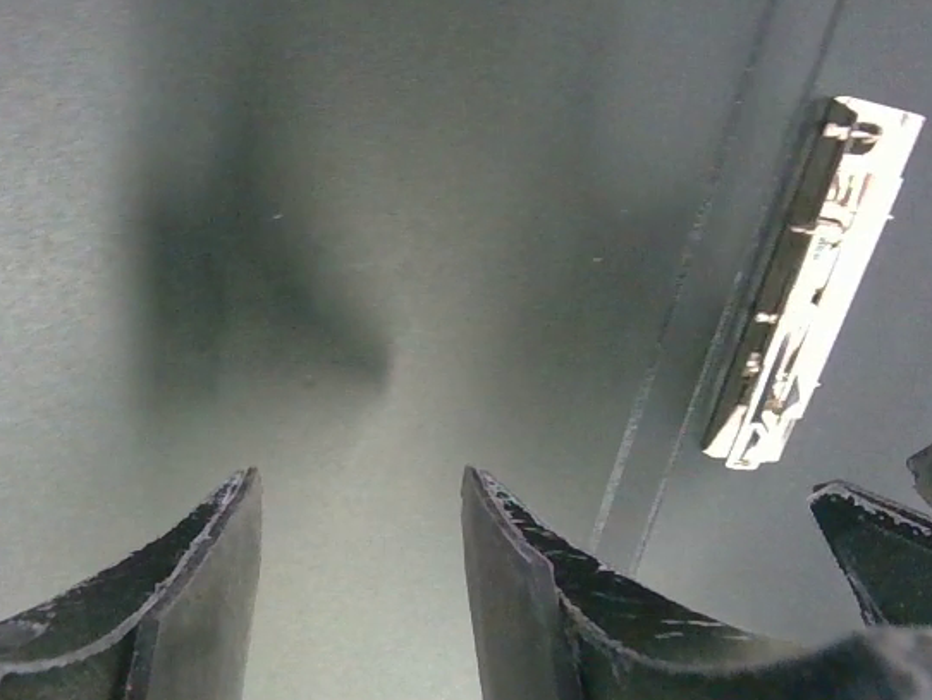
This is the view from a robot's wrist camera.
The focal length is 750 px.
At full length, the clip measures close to 10.3 cm.
